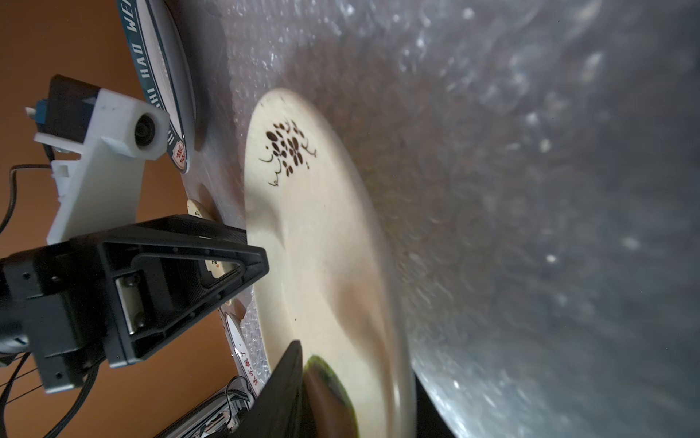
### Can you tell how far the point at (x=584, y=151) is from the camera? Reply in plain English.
From where the picture was taken, the point at (x=584, y=151) is about 50 millimetres away.

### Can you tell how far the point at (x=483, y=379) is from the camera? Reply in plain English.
From where the picture was taken, the point at (x=483, y=379) is about 84 millimetres away.

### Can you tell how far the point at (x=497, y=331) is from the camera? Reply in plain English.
From where the picture was taken, the point at (x=497, y=331) is about 75 millimetres away.

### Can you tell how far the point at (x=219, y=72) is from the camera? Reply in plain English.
From where the picture was taken, the point at (x=219, y=72) is about 183 millimetres away.

